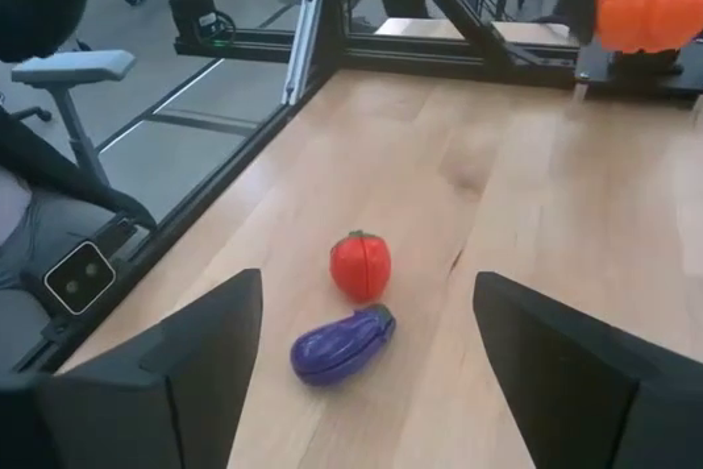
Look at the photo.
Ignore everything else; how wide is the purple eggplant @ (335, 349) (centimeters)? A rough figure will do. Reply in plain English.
From the image, the width of the purple eggplant @ (335, 349) is estimated at 3 cm.
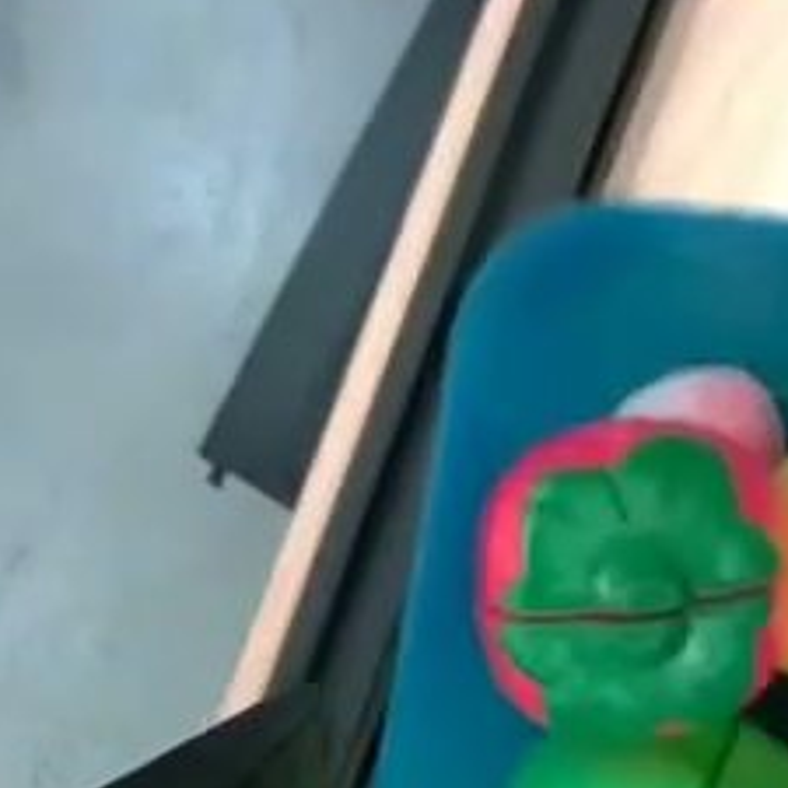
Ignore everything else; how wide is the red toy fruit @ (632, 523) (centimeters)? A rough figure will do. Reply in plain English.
From the image, the width of the red toy fruit @ (632, 523) is estimated at 4 cm.
